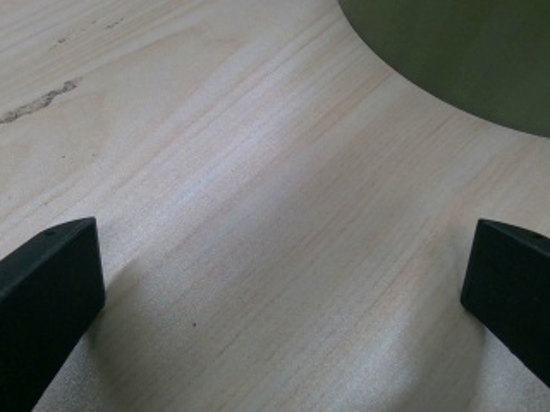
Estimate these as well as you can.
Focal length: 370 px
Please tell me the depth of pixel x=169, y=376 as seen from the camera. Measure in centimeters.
8.6
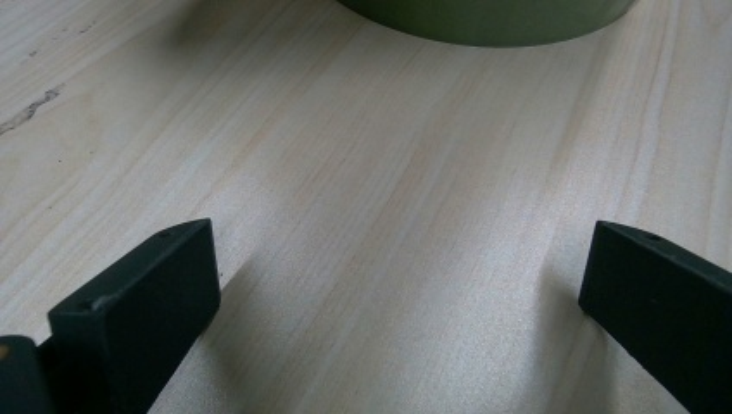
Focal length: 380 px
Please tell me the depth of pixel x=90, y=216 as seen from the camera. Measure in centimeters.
10.6
